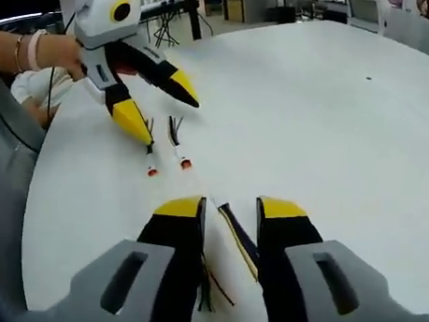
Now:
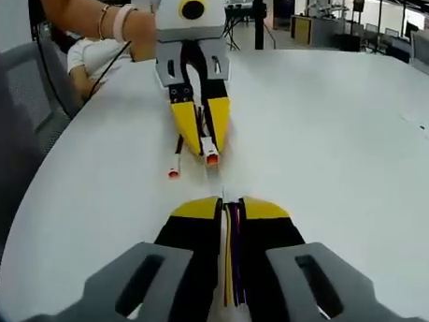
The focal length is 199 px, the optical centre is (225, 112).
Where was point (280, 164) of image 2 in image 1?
[245, 137]
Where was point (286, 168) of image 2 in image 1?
[252, 140]
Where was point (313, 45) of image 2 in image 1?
[248, 23]
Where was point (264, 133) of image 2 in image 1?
[223, 114]
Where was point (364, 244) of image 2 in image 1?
[343, 186]
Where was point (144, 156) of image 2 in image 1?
[120, 165]
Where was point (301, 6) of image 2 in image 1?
out of view
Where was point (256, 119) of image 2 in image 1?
[212, 103]
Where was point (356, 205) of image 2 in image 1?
[324, 156]
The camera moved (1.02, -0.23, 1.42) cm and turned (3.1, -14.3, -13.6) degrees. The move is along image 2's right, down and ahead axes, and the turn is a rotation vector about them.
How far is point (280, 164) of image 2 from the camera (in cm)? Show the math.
Same point in image 1: (245, 137)
Lens distortion: small
With the camera's turn undone = (245, 137) rotated by (-3.1, 14.3, 13.6) degrees = (289, 160)
Parallax in x = 289 - 280 = 9 px, too small to triangulate
Depth ≈ 18.6 cm
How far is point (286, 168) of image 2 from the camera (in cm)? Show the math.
Same point in image 1: (252, 140)
Lens distortion: too large to triangulate
Depth ≈ 18.0 cm
